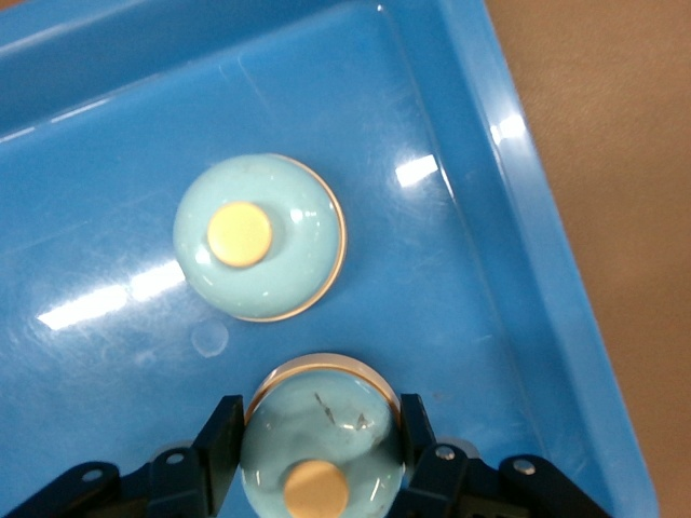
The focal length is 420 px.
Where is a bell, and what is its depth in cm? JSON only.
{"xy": [260, 239], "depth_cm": 12.9}
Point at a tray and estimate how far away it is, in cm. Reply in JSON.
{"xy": [486, 227], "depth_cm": 15.7}
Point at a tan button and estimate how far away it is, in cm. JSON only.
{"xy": [316, 492], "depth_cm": 12.7}
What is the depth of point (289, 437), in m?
0.135
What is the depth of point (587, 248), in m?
0.171
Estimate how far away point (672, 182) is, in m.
0.169
